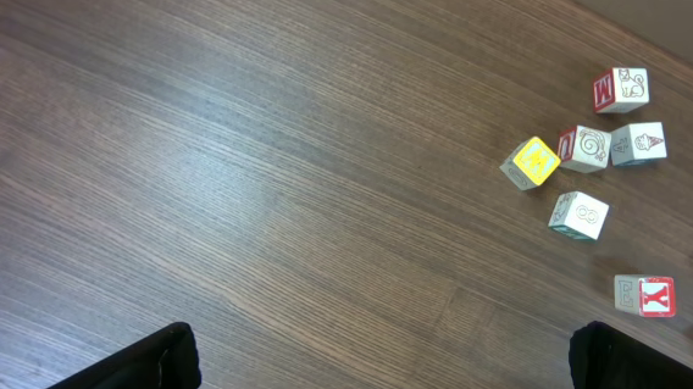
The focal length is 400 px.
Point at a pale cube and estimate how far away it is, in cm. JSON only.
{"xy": [578, 216], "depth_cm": 31.2}
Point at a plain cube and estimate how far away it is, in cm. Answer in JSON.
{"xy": [583, 142], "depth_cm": 31.9}
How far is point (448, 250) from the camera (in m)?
0.331
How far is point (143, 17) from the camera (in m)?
0.333
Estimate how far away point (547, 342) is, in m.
0.330
